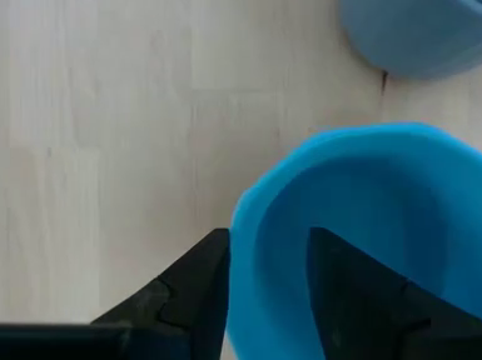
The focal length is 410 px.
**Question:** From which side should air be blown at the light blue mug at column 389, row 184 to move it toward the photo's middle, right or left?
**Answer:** Right

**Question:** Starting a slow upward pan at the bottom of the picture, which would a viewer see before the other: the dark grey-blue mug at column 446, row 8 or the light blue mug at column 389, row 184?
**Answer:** The light blue mug

